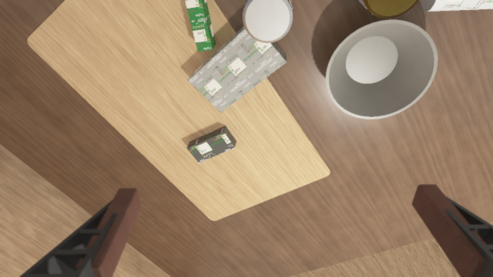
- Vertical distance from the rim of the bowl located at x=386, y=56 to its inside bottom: 6 centimetres
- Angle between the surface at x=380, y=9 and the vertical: 88°
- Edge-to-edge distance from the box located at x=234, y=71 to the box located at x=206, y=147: 5 centimetres
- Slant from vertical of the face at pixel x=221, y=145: 90°
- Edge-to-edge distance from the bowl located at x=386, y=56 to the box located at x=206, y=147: 22 centimetres
